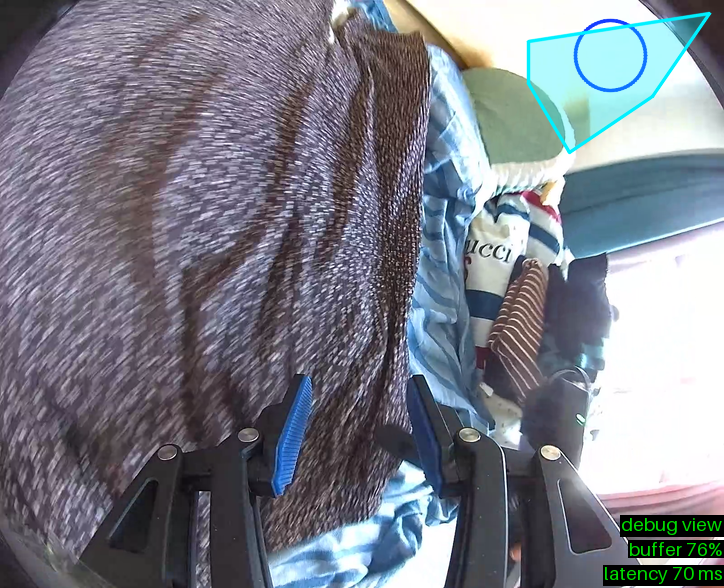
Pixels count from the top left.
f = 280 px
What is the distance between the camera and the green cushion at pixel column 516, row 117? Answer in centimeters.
Approximately 41.2 cm.
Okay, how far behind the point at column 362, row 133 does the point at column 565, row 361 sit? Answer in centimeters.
Approximately 5.3 cm.
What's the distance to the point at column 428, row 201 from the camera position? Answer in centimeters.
Approximately 40.5 cm.
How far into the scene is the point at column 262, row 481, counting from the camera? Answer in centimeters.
Approximately 6.2 cm.
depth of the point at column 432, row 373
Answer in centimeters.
Approximately 36.4 cm.
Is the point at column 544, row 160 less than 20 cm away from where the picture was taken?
No.
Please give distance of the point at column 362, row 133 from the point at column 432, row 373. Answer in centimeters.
Approximately 32.6 cm.
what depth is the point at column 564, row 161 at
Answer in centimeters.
Approximately 40.3 cm.
